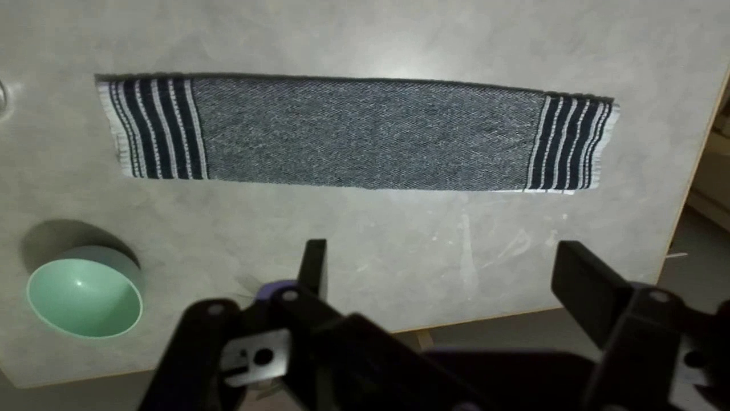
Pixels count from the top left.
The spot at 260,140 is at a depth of 563 millimetres.
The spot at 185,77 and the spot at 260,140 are 119 millimetres apart.
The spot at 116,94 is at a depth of 510 millimetres.
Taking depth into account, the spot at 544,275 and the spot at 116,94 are 733 millimetres apart.
